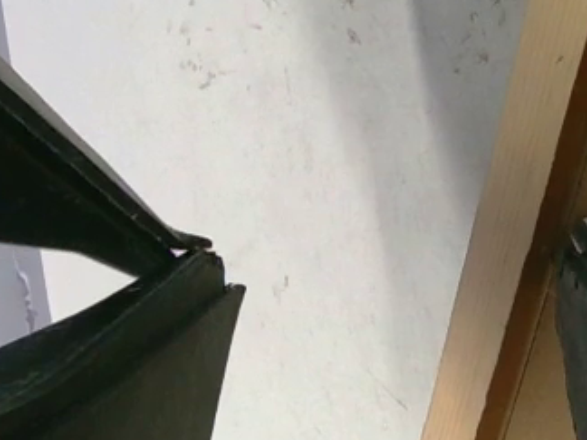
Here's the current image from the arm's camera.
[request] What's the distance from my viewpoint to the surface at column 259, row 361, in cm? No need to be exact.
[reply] 28 cm
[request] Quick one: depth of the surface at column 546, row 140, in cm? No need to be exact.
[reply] 13 cm
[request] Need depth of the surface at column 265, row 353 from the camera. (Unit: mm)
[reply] 275 mm
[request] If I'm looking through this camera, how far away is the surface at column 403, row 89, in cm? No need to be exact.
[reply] 19 cm
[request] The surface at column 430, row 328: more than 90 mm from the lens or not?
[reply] yes
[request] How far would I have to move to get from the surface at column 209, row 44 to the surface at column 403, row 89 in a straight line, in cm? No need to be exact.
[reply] 10 cm
